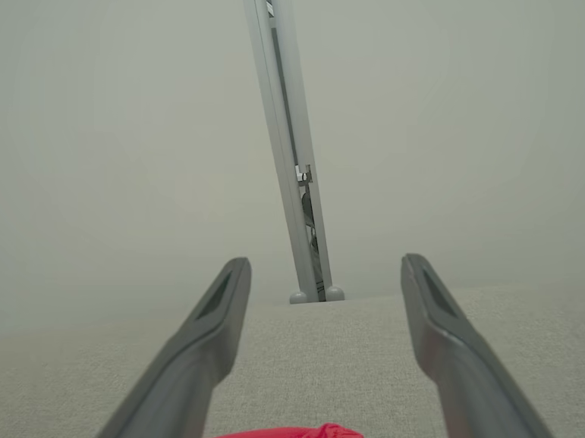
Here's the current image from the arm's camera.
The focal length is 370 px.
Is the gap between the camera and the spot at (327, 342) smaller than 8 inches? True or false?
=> False.
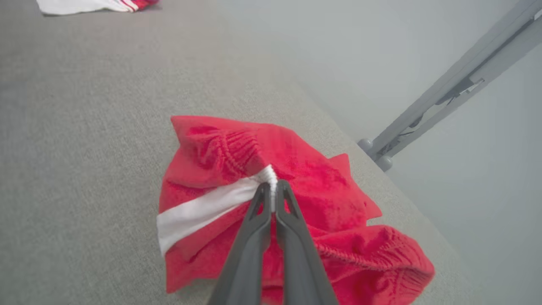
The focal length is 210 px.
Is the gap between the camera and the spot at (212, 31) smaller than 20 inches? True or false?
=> True.
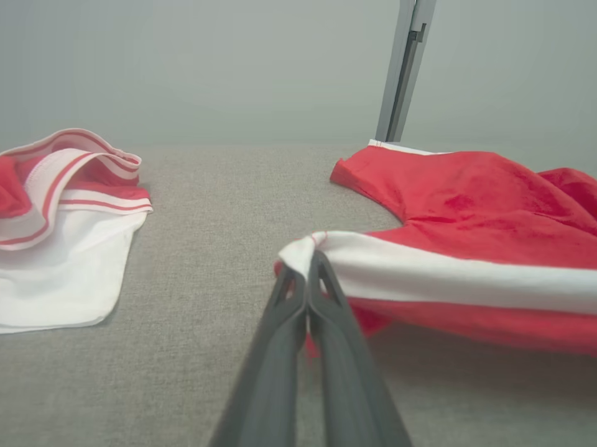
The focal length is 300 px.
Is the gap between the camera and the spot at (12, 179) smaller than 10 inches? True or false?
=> True.
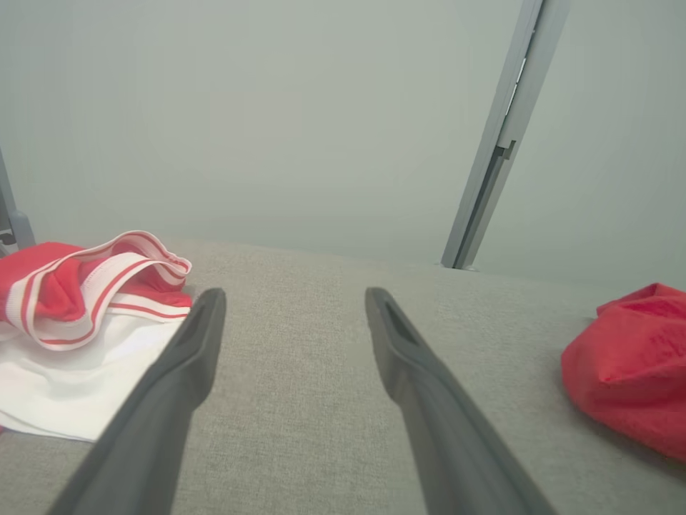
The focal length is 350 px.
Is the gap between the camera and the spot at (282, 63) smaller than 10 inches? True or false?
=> False.
